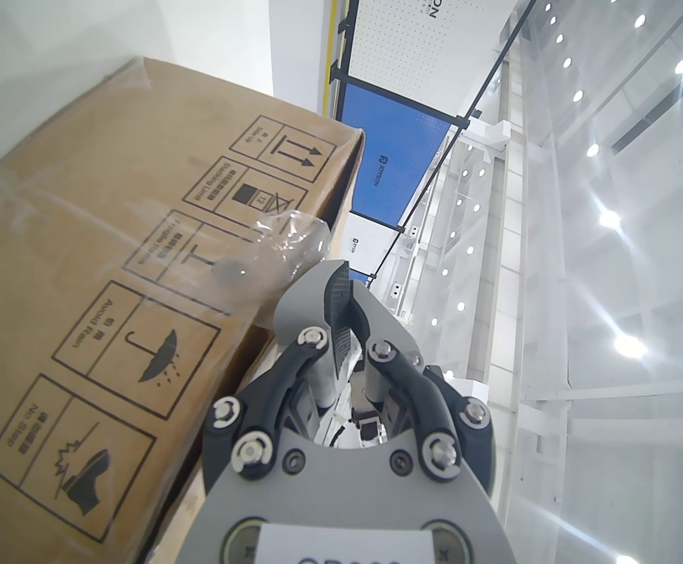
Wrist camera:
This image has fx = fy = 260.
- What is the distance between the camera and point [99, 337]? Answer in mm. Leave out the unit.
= 84
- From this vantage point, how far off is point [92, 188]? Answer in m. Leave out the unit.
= 0.106
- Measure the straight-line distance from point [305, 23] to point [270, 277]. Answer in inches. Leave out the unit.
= 75.7
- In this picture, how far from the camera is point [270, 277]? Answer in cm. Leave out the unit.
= 9.8
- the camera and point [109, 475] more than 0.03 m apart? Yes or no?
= yes
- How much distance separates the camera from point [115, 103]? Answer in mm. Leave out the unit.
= 130
